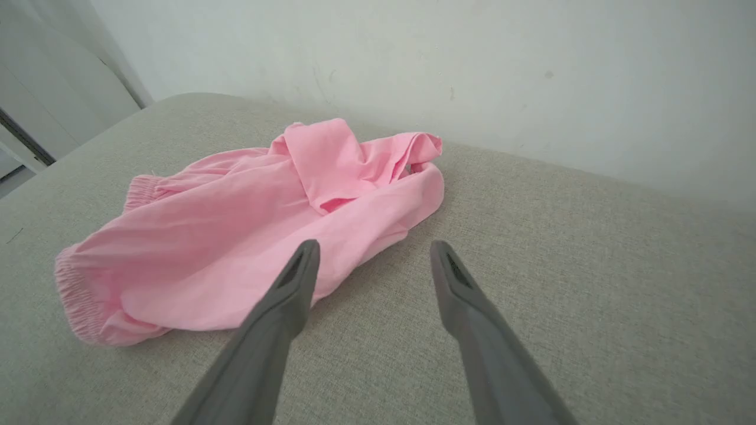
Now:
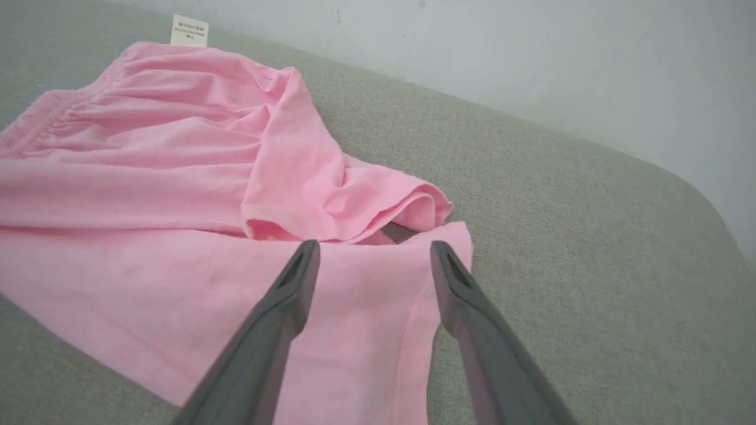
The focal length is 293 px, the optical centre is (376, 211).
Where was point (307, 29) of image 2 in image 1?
[417, 105]
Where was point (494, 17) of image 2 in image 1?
[641, 79]
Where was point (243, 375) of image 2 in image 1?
on the gripper
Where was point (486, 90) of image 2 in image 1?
[629, 154]
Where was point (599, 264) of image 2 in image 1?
out of view
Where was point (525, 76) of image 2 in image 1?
[685, 139]
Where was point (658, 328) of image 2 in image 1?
out of view
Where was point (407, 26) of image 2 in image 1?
[529, 95]
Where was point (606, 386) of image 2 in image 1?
out of view
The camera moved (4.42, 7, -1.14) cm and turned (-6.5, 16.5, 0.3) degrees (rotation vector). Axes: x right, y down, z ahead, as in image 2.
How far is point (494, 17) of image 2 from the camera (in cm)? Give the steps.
Match in image 1: (641, 79)
Lens distortion: too large to triangulate
Depth ≈ 39.1 cm
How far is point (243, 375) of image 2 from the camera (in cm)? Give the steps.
Match in image 1: it moves with the camera, so can't triangulate
Depth ≈ 6.1 cm
